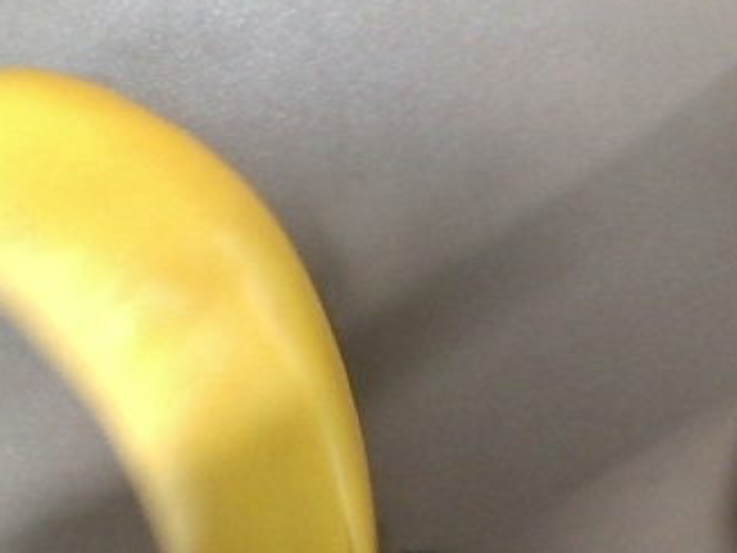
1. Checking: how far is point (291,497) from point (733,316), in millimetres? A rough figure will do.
106
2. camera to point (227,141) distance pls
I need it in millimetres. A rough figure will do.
166
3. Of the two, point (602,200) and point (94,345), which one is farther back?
point (602,200)
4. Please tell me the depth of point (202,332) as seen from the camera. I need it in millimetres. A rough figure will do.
133
